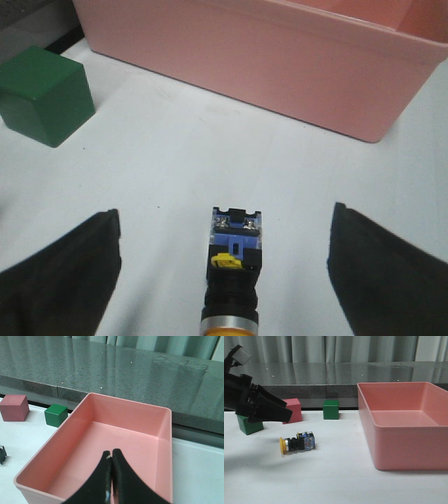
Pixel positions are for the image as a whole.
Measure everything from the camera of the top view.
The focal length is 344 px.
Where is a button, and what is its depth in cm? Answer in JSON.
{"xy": [232, 273], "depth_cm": 18.1}
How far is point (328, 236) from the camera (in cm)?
23.1
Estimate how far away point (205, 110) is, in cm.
30.4
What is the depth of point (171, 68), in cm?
31.7
